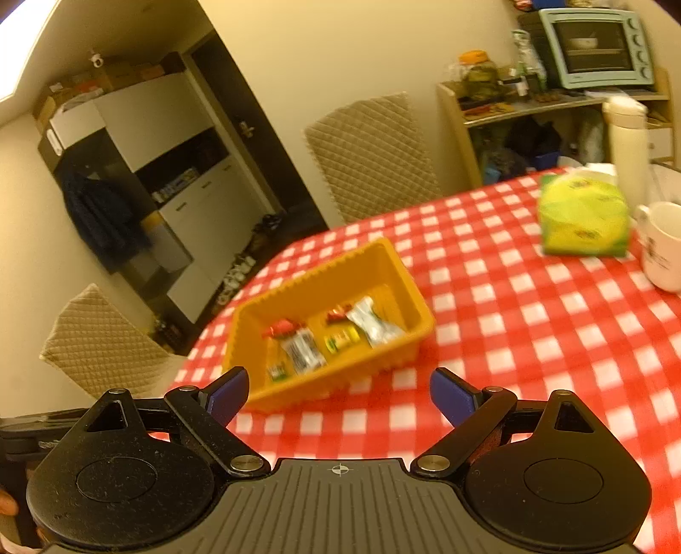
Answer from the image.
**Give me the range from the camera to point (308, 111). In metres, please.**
1.215 metres.

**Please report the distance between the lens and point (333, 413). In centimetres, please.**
35.0 centimetres.

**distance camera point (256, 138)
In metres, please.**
2.912 metres.

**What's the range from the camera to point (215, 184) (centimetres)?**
261.2 centimetres.

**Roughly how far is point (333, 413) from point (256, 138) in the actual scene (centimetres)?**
321.0 centimetres.

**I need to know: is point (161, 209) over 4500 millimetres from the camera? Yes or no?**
No.

